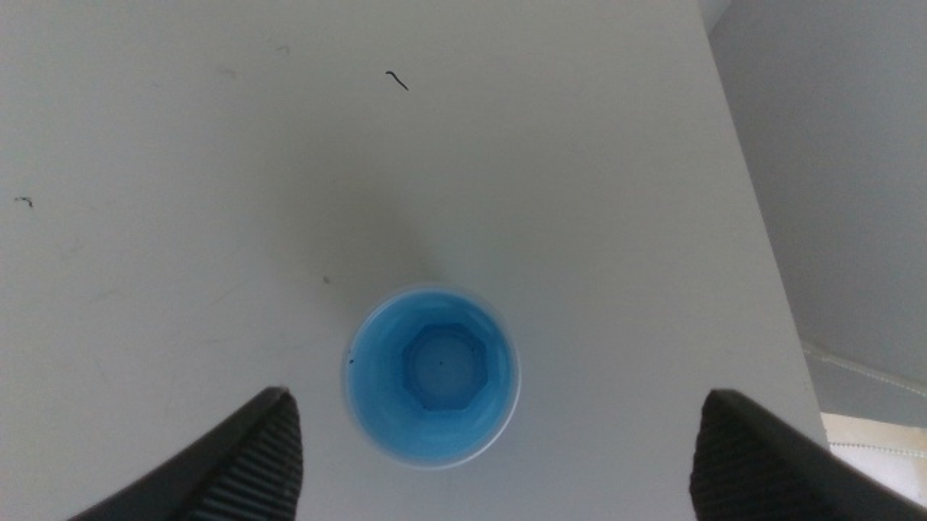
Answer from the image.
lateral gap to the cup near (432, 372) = 24 mm left.
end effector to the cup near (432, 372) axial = 199 mm.
